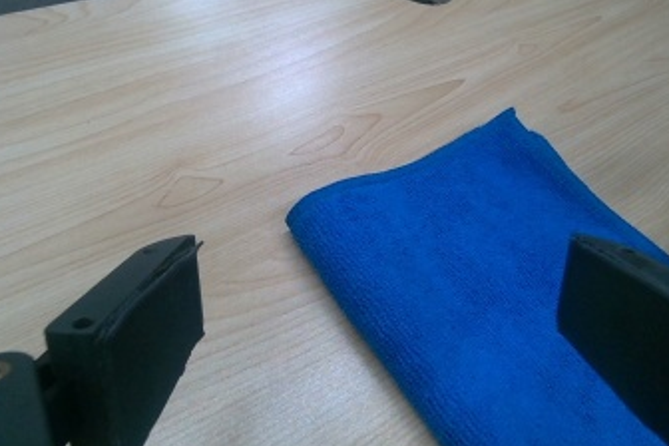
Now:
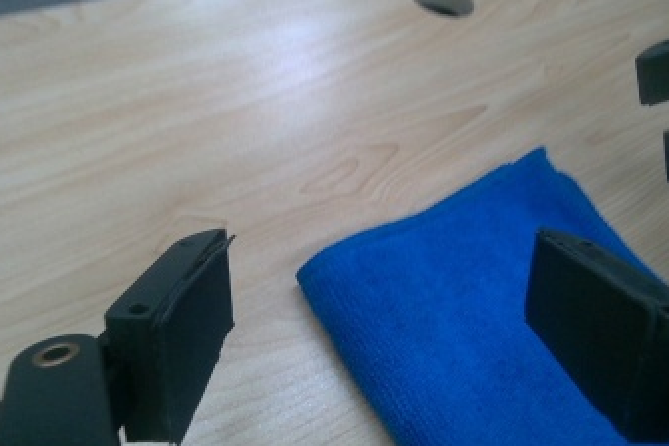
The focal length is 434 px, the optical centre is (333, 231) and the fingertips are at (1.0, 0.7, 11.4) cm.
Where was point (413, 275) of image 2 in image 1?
[392, 217]
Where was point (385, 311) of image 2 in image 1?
[365, 243]
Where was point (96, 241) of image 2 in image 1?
[105, 198]
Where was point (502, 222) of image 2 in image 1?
[477, 175]
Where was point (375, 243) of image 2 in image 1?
[357, 189]
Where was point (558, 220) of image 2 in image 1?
[530, 174]
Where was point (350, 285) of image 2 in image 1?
[333, 222]
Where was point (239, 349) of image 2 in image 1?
[236, 285]
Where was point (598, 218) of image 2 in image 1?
[570, 173]
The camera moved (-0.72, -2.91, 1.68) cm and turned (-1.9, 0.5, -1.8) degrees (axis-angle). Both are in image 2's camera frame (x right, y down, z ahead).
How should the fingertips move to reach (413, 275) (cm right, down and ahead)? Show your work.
In image 1: (392, 217)
Lens distortion: small
Without the rotation = (392, 217) rotated by (1.9, -0.5, 1.8) degrees = (389, 204)
Shift in y = 204 - 275 = -71 px
Pixels from centre = 204 - 231 = -27 px
Depth = (focal length · move down - pixels from centre · move ahead) / shift = (434 · (-2.91) - (-27) · 1.68) / (-71) = (-1262.94 - (-45.36)) / (-71) = -1217.58 / (-71) = 17.1 cm
Right of the camera = (x - centre x) · depth / focal length = (413 - 333) · 17.1 / 434 = 3.2 cm
Down from the camera = (y - centre y) · depth / focal length = (275 - 231) · 17.1 / 434 = 1.7 cm
Offset = (right, down, depth) - fingertips = (3.2, 1.7, 17.1) - (1.0, 0.7, 11.4) = (2.2, 1.0, 5.7) cm
Between the fingers? no
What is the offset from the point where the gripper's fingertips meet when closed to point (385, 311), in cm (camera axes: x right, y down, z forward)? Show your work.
In image 1: (365, 243)
Lens distortion: small
Without the rotation = (365, 243) rotated by (1.9, -0.5, 1.8) degrees = (361, 230)
Shift in y = 230 - 311 = -81 px
Pixels from centre = 230 - 231 = -1 px
Depth = (focal length · move down - pixels from centre · move ahead) / shift = (434 · (-2.91) - (-1) · 1.68) / (-81) = (-1262.94 - (-1.68)) / (-81) = -1261.26 / (-81) = 15.6 cm
Right of the camera = (x - centre x) · depth / focal length = (385 - 333) · 15.6 / 434 = 1.9 cm
Down from the camera = (y - centre y) · depth / focal length = (311 - 231) · 15.6 / 434 = 2.9 cm
Offset = (right, down, depth) - fingertips = (1.9, 2.9, 15.6) - (1.0, 0.7, 11.4) = (0.9, 2.2, 4.2) cm
Between the fingers? no
